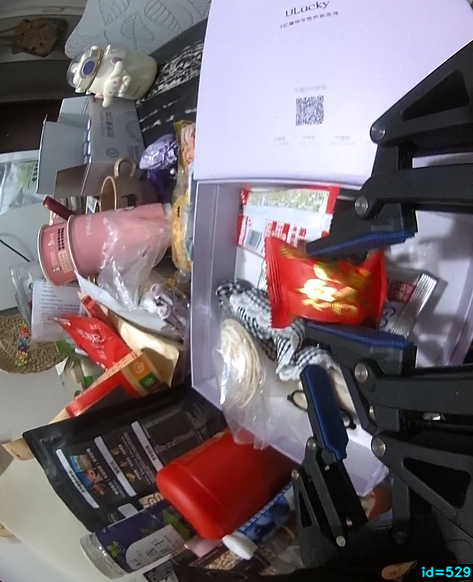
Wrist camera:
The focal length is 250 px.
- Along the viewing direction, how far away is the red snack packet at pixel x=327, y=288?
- Around 10.8 cm.
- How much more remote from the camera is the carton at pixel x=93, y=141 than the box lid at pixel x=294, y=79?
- Roughly 19.5 cm farther from the camera.
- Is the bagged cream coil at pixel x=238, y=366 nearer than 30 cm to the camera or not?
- Yes.
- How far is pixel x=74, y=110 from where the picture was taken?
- Pixel x=74, y=110 sits about 33.0 cm away.
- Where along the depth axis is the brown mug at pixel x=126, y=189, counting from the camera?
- Estimated at 31.4 cm.
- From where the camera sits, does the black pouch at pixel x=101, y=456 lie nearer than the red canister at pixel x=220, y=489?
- No.
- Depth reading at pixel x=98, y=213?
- Around 26.7 cm.
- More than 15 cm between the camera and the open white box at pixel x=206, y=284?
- Yes.
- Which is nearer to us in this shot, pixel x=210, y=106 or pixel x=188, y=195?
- Pixel x=210, y=106.
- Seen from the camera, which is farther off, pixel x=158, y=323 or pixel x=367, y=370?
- Pixel x=158, y=323.
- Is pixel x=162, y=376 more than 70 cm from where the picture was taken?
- No.
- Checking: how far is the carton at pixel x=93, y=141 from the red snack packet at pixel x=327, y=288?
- I'd say 41.5 cm.
